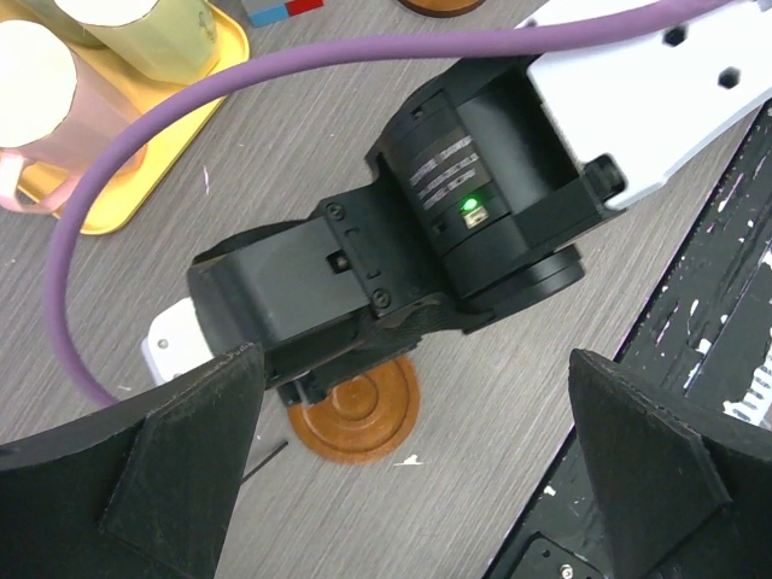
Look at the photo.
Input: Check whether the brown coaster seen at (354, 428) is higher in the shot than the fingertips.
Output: no
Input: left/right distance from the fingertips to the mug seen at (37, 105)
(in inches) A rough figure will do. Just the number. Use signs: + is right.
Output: -10
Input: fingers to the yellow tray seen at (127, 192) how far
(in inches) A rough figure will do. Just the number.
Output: 16
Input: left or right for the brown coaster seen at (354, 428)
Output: left
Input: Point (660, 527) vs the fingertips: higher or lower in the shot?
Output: lower
